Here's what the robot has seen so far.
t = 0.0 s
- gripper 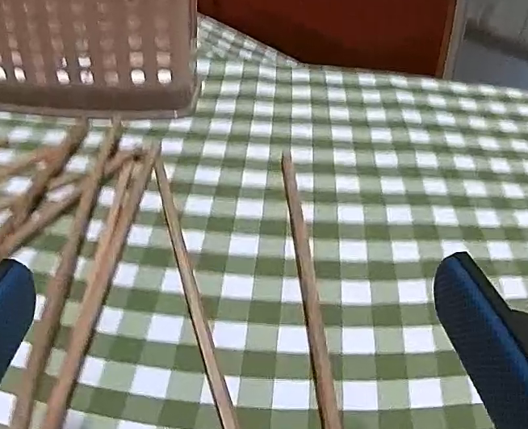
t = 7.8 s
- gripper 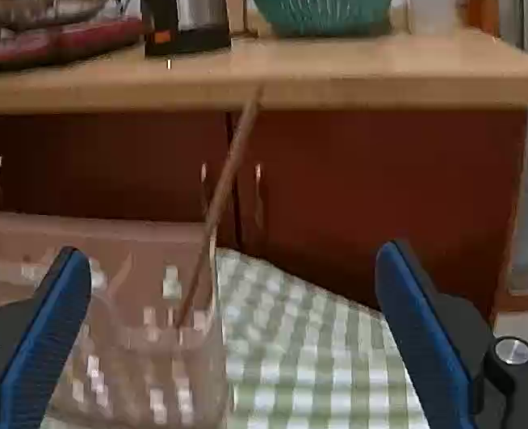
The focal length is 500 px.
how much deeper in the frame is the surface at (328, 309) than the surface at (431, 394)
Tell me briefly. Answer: 0.474 m more distance.
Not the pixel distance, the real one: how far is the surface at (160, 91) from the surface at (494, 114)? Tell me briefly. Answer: Looks like 0.406 m.
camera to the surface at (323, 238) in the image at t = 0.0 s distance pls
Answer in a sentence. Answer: It's 0.265 m away.
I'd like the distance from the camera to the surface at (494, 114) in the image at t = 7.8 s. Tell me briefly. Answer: 0.531 m.
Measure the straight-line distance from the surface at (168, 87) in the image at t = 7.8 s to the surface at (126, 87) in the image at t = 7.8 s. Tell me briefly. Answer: Just about 0.059 m.
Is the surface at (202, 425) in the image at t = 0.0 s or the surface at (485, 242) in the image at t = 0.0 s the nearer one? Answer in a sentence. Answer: The surface at (202, 425) in the image at t = 0.0 s is the nearer one.
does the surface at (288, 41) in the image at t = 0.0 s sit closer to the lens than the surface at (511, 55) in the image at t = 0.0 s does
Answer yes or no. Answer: yes
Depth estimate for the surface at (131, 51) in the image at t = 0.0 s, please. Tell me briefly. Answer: Approximately 0.312 m.
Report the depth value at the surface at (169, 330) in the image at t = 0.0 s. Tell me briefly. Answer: Estimated at 0.216 m.
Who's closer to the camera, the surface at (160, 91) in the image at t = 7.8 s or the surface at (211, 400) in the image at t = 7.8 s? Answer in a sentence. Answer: It looks like the surface at (211, 400) in the image at t = 7.8 s is nearer.
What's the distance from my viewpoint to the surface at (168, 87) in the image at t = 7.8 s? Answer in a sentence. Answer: Its depth is about 0.584 m.
